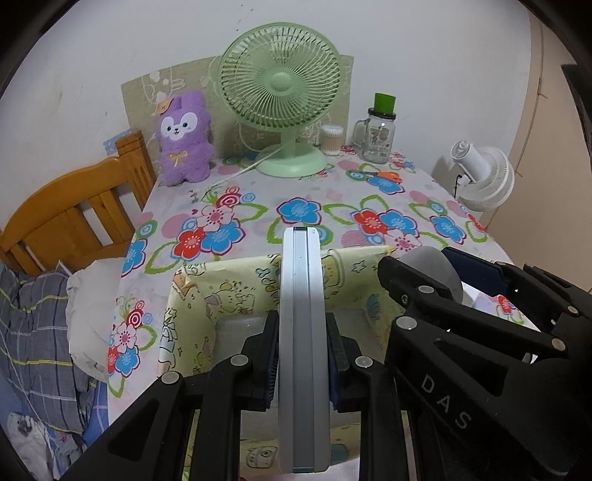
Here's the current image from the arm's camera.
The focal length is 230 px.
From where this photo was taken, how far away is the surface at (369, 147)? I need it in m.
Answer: 0.511 m.
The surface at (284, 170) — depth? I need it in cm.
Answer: 46.6 cm.
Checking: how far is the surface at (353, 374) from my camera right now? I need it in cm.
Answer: 7.1 cm.
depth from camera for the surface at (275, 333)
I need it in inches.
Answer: 3.7 in.
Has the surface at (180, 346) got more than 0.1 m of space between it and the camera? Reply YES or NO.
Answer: YES.
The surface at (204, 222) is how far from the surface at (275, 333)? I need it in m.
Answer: 0.331 m.
